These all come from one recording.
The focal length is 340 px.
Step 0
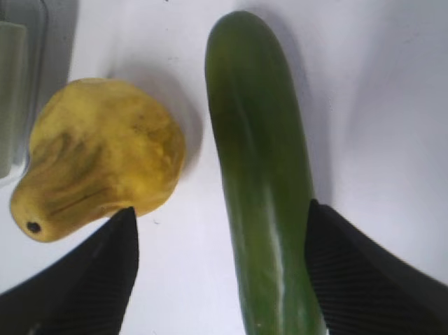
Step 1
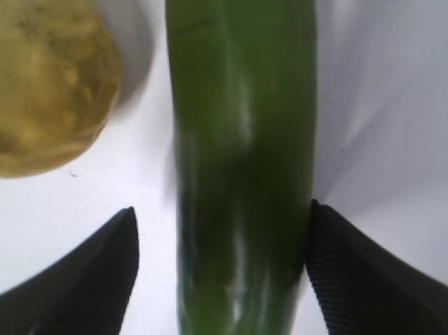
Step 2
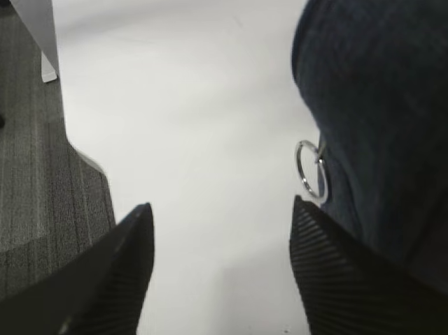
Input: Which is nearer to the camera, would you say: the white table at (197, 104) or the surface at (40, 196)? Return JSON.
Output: {"value": "white table at (197, 104)"}
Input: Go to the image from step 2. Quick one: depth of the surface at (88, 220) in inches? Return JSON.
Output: {"value_in": 45.2}
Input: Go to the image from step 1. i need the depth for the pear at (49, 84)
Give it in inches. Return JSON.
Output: {"value_in": 3.5}
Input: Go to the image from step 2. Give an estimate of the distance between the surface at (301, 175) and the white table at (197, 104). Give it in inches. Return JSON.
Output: {"value_in": 4.2}
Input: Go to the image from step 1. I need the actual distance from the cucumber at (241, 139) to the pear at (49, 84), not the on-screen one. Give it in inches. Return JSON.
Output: {"value_in": 2.0}
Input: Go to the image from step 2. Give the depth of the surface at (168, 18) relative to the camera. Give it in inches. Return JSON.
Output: {"value_in": 14.6}
